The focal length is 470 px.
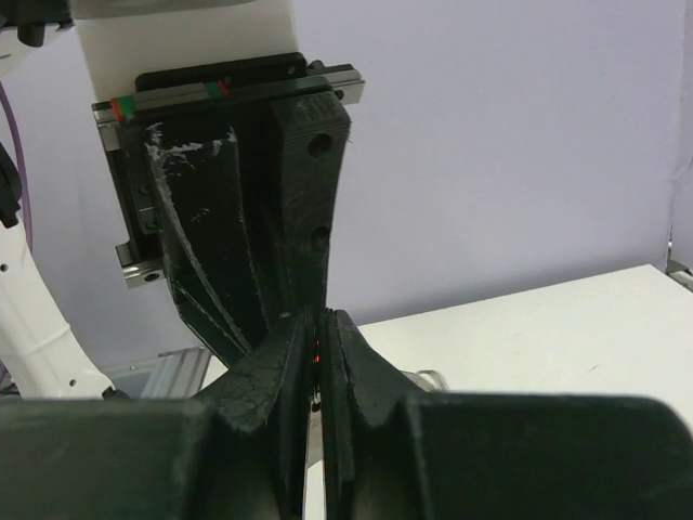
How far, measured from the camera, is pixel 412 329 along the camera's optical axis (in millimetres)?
709

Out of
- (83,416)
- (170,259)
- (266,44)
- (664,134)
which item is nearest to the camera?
(83,416)

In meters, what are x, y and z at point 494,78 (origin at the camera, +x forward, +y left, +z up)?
(0.622, -0.193, 0.238)

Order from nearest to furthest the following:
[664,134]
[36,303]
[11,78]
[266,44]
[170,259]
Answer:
[266,44] → [170,259] → [36,303] → [11,78] → [664,134]

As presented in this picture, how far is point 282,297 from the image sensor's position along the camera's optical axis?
5.98 inches

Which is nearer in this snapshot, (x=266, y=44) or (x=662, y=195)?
(x=266, y=44)

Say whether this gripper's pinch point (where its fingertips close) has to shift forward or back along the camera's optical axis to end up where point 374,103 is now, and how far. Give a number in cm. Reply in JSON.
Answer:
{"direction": "forward", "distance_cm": 47.4}

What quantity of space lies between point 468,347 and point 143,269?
54.3 centimetres

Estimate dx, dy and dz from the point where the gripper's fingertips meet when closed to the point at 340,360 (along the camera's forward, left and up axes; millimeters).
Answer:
(-50, -8, -3)

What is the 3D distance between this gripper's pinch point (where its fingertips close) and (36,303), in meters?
0.366

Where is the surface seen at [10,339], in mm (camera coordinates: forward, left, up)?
(389, 290, -69)

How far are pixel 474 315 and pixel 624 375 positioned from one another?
0.212 meters

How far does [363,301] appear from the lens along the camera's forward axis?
29.69 inches

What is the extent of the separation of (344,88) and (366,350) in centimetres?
8.5

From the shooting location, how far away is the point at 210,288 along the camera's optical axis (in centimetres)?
13.8

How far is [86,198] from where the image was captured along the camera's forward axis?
0.647m

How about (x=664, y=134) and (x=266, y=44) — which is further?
(x=664, y=134)

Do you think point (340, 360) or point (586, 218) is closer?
point (340, 360)

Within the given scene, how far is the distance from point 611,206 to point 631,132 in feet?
0.356

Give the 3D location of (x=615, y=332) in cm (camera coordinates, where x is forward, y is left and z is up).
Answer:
(62.0, -34.8, -9.3)

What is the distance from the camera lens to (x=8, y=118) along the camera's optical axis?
1.908ft

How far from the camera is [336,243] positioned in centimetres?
70.6

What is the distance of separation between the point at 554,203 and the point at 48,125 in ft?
2.348

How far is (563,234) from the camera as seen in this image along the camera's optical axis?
28.70 inches

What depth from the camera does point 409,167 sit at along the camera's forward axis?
665mm

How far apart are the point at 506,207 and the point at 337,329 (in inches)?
25.10

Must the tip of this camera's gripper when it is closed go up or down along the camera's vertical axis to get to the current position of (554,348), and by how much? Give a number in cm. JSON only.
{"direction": "down", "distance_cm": 9.6}
